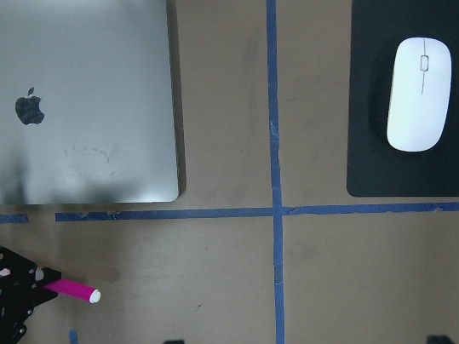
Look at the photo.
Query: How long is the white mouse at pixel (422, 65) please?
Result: Roughly 0.112 metres
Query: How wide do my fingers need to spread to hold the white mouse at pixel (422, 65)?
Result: Roughly 0.058 metres
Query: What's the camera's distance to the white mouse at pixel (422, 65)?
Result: Roughly 0.389 metres
